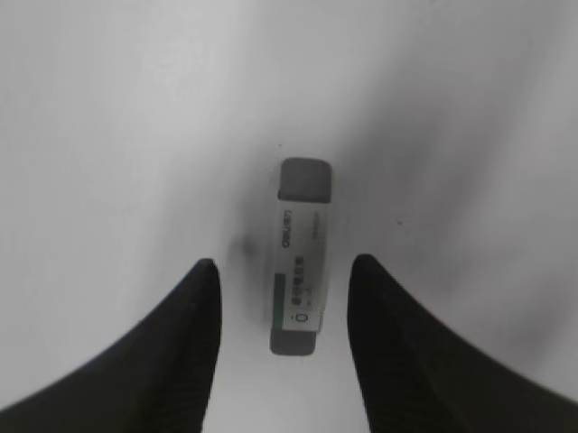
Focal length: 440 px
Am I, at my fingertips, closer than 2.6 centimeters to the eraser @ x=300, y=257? Yes
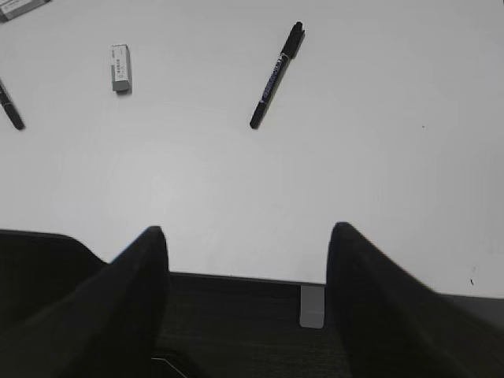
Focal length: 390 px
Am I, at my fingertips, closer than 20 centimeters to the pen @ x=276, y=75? No
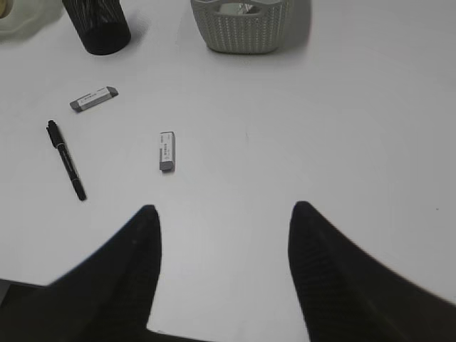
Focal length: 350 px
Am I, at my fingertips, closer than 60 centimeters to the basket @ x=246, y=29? Yes
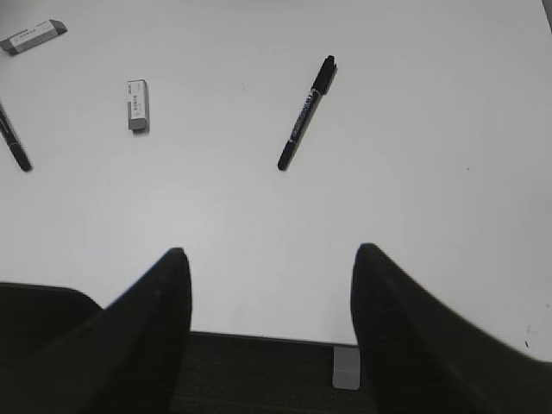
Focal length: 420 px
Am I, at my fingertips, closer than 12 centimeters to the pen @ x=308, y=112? No
